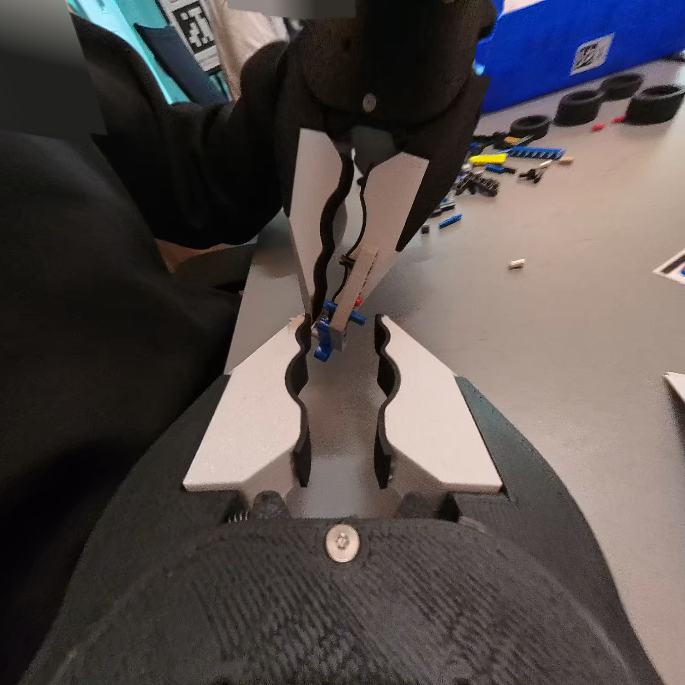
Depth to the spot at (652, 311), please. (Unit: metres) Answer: about 0.177 m
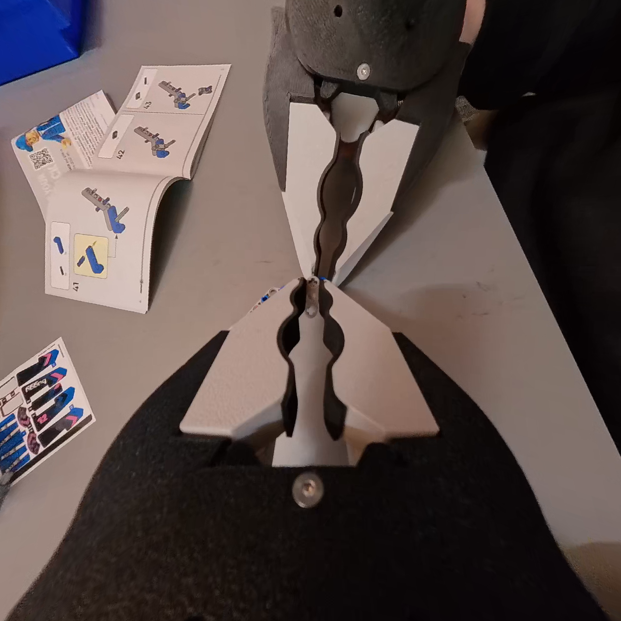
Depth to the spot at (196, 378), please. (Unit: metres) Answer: about 0.078 m
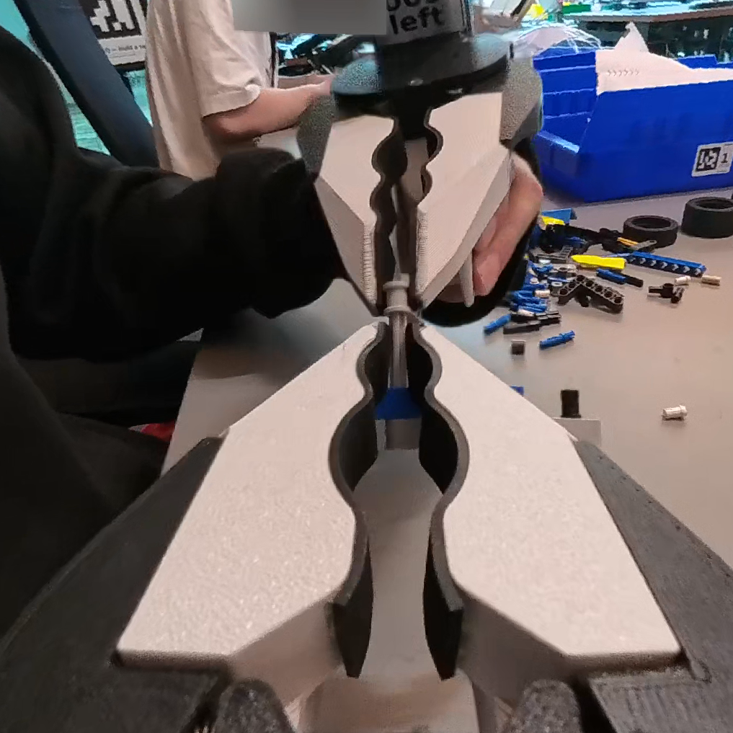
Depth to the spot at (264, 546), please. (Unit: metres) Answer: about 0.076 m
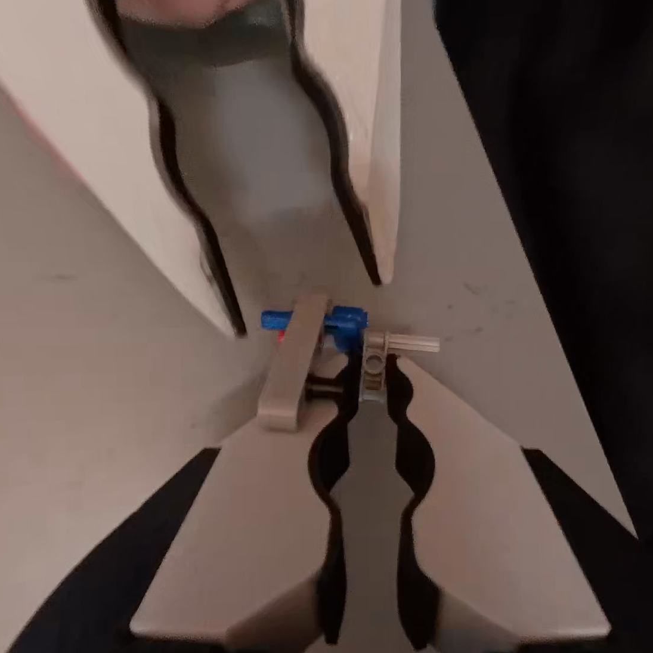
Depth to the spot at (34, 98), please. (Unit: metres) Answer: about 0.102 m
